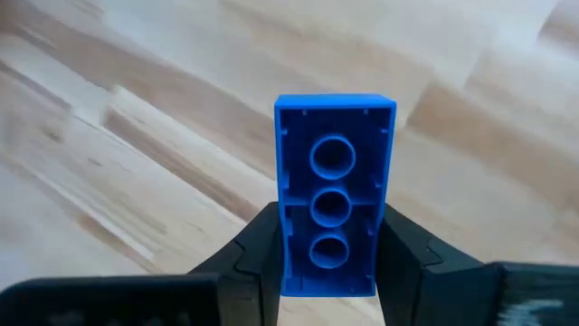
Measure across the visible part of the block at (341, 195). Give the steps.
Real size ≈ 3.1 cm
Opposite edges: (279, 195), (384, 195)
Size in the image = 384 - 279 = 105 px
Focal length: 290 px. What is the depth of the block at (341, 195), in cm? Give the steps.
Distance = focal length · real size / size in the image = 290 · 3.1 / 105 = 8.6 cm
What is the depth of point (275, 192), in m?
0.25
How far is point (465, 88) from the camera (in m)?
0.21
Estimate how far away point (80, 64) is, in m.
0.29
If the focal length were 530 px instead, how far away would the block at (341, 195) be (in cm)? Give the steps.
Distance = focal length · real size / size in the image = 530 · 3.1 / 105 = 15.6 cm
